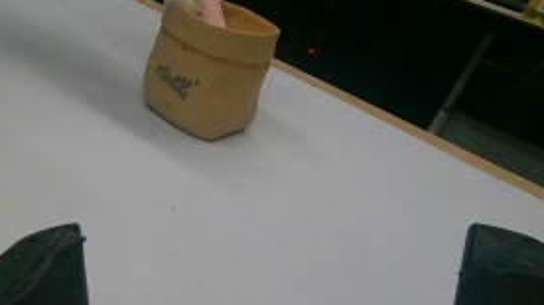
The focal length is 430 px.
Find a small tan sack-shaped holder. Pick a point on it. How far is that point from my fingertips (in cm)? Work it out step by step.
Where the fingertips would meet: at (269, 239), depth ≈ 11.2 cm
Small tan sack-shaped holder: at (209, 61), depth ≈ 26.8 cm
Ahead = object depth − fingertip depth = 26.8 − 11.2 = 15.6 cm
Right of the fingertips ≈ -2.5 cm
Down from the fingertips ≈ -10.2 cm
Distance = √(ahead² + right² + down²) = √(15.6² + (-2.5)² + (-10.2)²) = 18.8 cm
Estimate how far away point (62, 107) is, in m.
0.287
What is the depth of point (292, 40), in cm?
178.4
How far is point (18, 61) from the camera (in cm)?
32.6
